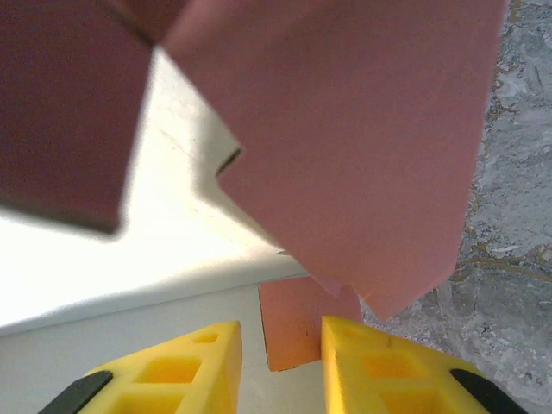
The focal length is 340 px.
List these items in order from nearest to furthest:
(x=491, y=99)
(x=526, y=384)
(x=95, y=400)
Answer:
(x=95, y=400), (x=526, y=384), (x=491, y=99)

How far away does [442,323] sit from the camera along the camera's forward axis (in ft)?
0.533

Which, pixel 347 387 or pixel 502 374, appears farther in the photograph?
pixel 502 374

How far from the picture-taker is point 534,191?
0.153 m

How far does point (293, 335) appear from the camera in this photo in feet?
0.324

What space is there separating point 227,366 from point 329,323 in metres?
0.028

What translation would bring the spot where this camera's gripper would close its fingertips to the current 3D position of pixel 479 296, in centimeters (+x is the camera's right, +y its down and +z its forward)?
(9.4, 0.6, 6.4)

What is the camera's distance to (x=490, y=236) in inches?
6.24

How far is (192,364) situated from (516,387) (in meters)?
0.149

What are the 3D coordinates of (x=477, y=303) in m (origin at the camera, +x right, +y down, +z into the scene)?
(0.094, 0.045, 0.157)

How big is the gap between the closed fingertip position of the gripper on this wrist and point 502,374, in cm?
11.9

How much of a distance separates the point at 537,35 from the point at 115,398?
8.68 inches

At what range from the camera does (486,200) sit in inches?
6.37

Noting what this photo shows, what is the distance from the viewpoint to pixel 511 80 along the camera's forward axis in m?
0.165

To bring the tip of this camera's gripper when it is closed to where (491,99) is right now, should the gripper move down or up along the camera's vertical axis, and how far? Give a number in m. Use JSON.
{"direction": "up", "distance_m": 0.090}

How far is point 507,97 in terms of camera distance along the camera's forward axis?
0.165 meters

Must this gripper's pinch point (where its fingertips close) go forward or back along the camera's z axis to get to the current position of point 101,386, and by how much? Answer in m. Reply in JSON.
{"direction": "back", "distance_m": 0.033}

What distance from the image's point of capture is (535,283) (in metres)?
0.147

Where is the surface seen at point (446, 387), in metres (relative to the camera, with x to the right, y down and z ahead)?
(0.029, 0.031, 0.058)

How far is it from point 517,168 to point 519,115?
2.7 cm

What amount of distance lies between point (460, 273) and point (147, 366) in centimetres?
14.9

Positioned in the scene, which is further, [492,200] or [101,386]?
[492,200]

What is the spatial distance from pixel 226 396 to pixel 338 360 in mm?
26

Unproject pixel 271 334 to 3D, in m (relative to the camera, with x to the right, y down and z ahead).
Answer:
(-0.002, 0.037, 0.098)

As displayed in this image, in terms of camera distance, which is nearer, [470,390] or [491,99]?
[470,390]

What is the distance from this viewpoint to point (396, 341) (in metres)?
0.075

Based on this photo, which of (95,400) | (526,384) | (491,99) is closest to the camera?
(95,400)
